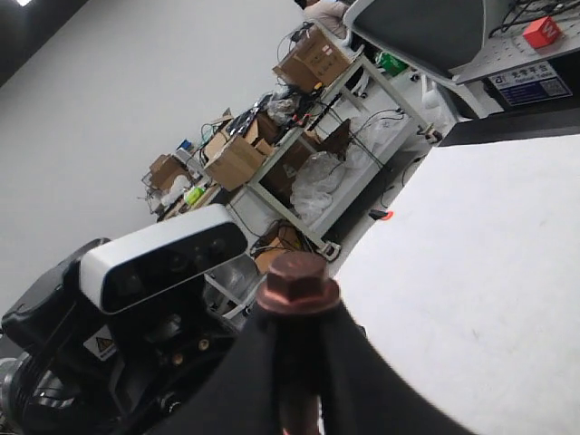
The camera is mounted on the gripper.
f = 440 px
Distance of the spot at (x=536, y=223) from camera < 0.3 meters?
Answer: No.
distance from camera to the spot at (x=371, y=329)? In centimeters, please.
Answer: Looks like 56.5 centimeters.
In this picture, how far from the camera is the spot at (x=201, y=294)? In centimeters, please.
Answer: Its depth is about 24.4 centimeters.
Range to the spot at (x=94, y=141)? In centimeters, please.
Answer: Looks like 319.0 centimeters.
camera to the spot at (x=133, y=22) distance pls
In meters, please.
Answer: The spot at (x=133, y=22) sits about 3.190 meters away.
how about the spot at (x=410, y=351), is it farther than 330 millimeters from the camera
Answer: Yes.
